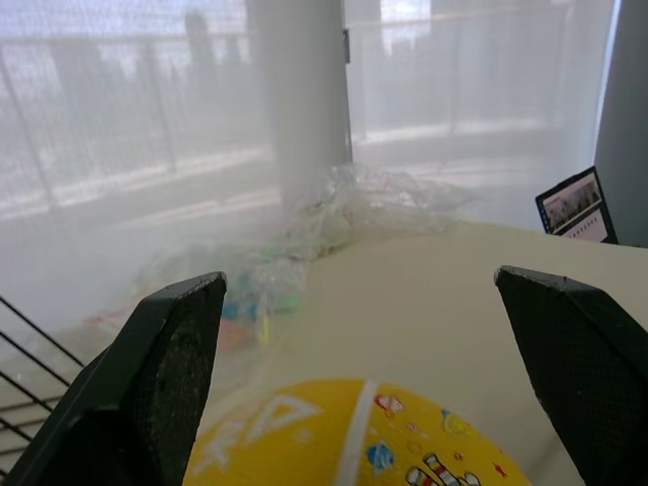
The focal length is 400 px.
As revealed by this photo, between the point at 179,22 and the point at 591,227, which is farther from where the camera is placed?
the point at 591,227

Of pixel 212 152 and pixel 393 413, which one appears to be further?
pixel 212 152

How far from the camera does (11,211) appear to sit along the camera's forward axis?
0.516 metres

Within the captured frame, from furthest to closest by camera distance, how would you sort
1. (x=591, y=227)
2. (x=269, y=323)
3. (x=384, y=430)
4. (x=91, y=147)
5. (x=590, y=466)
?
1. (x=591, y=227)
2. (x=91, y=147)
3. (x=269, y=323)
4. (x=384, y=430)
5. (x=590, y=466)

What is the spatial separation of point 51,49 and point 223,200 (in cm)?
34.3

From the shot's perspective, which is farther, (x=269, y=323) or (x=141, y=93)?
(x=141, y=93)

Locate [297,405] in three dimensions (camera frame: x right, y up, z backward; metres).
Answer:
(-0.011, -0.063, -0.153)

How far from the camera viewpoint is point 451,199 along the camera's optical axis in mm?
701

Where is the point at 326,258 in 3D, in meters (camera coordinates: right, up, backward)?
(0.001, -0.026, -0.639)

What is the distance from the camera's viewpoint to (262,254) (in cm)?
60.6

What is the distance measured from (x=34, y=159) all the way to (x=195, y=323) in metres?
0.593

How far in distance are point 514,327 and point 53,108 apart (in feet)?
2.092

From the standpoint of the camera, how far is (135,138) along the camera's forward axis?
0.623 meters

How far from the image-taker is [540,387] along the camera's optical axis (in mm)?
86

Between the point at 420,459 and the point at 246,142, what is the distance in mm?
730

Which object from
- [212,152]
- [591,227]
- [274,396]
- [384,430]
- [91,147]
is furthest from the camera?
[591,227]

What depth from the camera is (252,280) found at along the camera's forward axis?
529 mm

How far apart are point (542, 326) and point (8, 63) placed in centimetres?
64.9

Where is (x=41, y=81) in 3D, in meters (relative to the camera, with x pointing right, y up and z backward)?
(-0.379, 0.214, -0.519)

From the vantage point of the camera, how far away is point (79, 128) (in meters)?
0.562

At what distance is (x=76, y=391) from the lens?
0.058 m

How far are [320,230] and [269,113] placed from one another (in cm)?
30.1

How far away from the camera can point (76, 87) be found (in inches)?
21.67
